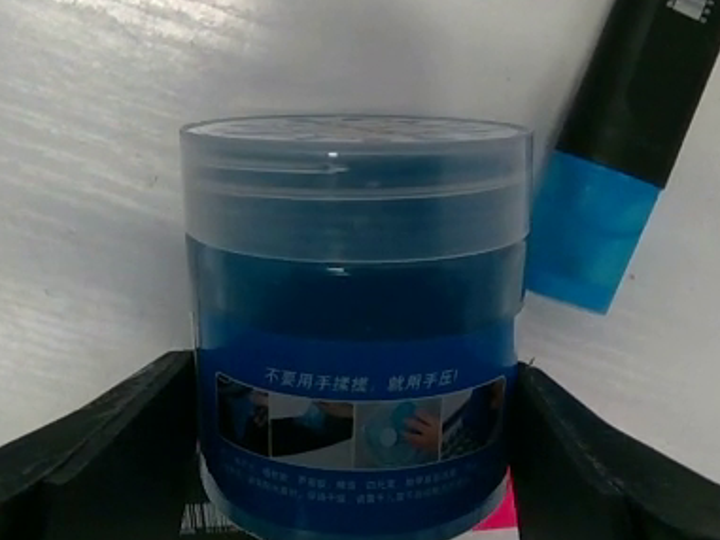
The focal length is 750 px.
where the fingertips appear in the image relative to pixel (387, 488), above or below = above
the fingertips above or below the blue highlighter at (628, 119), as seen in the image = below
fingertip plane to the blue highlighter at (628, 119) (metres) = 0.05
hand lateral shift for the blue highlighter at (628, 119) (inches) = 2 to the right
